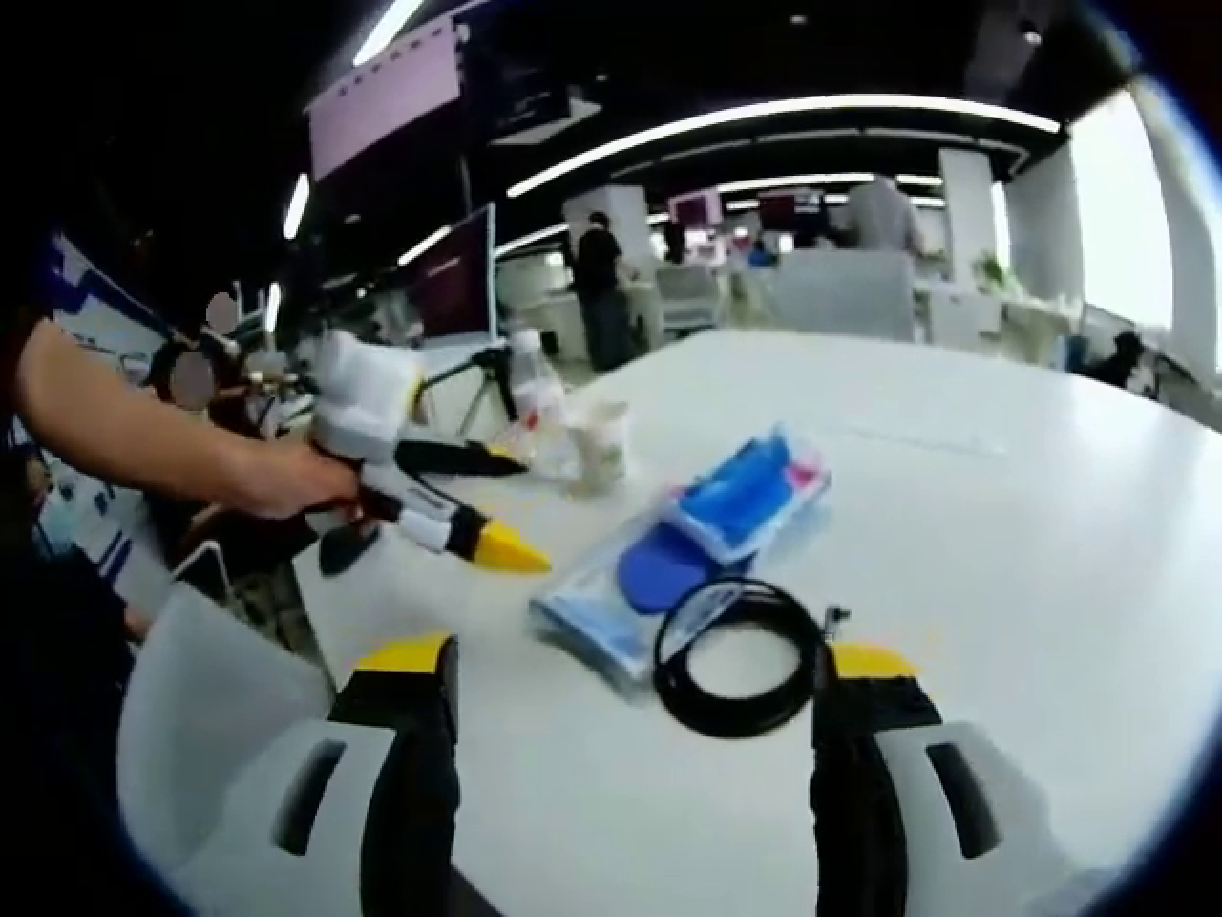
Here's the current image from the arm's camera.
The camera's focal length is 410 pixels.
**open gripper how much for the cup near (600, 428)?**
~2.1in

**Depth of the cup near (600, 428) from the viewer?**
~15.9in

